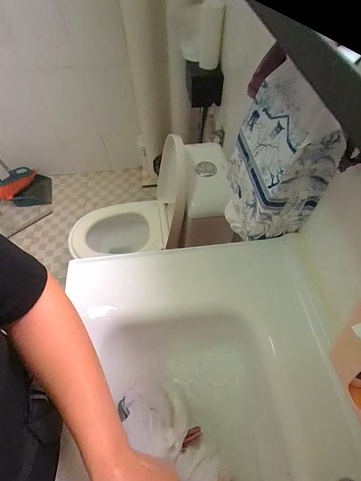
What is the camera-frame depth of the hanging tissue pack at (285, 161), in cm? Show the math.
Opposite edges: (316, 94), (242, 239)
Physical size across the view ≈ 32.4 cm
Apparent size = √((316 - 242)² + (239 - 94)²) = 163 px
Focal length ≈ 250 px
Depth = focal length × physical size / apparent size = 250 × 32.4 / 163 = 49.7 cm
